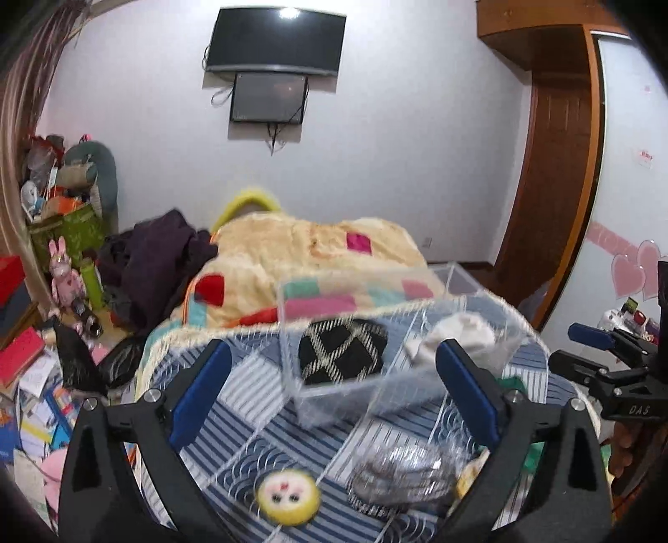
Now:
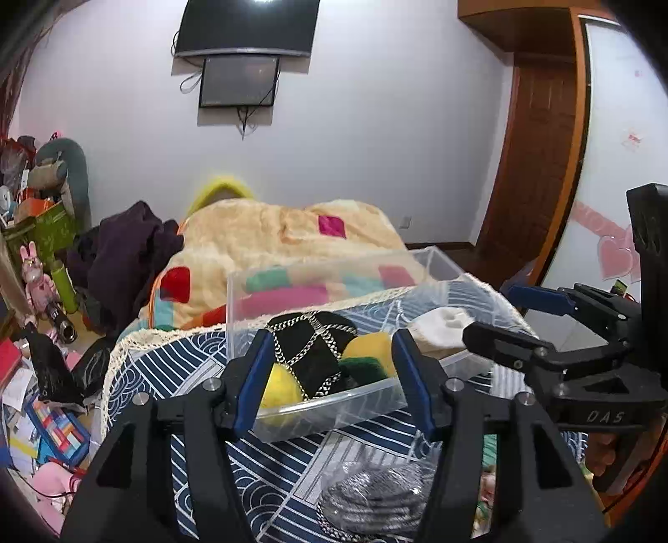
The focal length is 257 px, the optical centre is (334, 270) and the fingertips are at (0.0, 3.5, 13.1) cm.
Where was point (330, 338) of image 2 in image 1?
[365, 339]
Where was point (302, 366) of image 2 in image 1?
[340, 362]
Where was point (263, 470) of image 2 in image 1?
[299, 452]
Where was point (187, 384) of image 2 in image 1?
[230, 377]
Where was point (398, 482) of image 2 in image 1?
[420, 460]
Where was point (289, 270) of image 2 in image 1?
[320, 281]
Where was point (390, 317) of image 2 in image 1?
[414, 324]
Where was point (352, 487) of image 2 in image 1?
[382, 463]
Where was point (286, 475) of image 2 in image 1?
[320, 455]
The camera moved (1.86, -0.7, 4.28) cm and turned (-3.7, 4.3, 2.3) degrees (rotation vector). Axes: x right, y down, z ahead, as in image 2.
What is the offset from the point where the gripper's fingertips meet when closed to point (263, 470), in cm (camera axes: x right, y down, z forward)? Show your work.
Same point in image 1: (299, 452)
Lens distortion: too large to triangulate
Depth by eye ≈ 15.4 cm
Right of the camera ≈ -5.7 cm
Down from the camera ≈ 16.1 cm
Offset = (right, down, depth) - fingertips = (-5.7, 16.1, 15.4) - (0.0, 3.5, 13.1) = (-5.7, 12.6, 2.3) cm
Would the fingertips close on that exact spot? no
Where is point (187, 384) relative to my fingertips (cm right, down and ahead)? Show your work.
Same point in image 1: (230, 377)
Lens distortion: too large to triangulate
Depth by eye ≈ 21.0 cm
Right of the camera ≈ -14.8 cm
Down from the camera ≈ 11.6 cm
Offset = (right, down, depth) - fingertips = (-14.8, 11.6, 21.0) - (0.0, 3.5, 13.1) = (-14.8, 8.1, 7.9) cm
Would the fingertips close on that exact spot? no
